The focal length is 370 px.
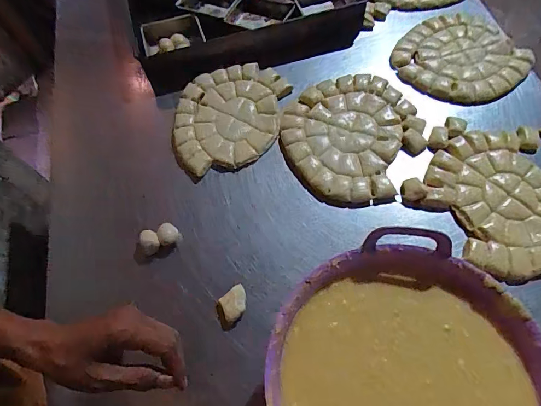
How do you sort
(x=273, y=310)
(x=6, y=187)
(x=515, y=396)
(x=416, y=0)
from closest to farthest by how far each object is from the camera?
(x=515, y=396) < (x=273, y=310) < (x=416, y=0) < (x=6, y=187)

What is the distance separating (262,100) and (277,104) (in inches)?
1.10

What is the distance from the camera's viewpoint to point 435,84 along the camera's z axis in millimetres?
672

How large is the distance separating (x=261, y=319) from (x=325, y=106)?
37.0 centimetres

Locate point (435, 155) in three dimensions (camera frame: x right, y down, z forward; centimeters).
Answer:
(26.4, -7.6, 60.6)

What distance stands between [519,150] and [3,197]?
1.378 meters

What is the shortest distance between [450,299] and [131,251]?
43.9cm

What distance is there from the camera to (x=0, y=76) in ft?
5.497

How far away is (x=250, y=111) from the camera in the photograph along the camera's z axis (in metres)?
0.655

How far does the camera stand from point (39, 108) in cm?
182.9

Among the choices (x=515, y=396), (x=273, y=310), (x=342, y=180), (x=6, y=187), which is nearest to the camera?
(x=515, y=396)

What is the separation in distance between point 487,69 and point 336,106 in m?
0.285

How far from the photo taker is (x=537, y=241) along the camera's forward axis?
0.537 metres

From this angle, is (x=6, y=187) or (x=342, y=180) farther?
(x=6, y=187)

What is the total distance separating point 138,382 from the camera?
34.1cm

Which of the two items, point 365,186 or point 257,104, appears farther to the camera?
point 257,104

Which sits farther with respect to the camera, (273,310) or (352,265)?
(273,310)

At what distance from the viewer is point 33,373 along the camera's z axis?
39.9cm

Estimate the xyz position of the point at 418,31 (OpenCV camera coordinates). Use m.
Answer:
(0.285, -0.330, 0.725)

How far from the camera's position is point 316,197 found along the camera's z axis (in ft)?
1.945

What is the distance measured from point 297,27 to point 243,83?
148mm

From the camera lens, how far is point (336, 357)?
42.0 cm

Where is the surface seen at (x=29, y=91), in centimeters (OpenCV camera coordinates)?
(-124.6, -58.0, 190.2)
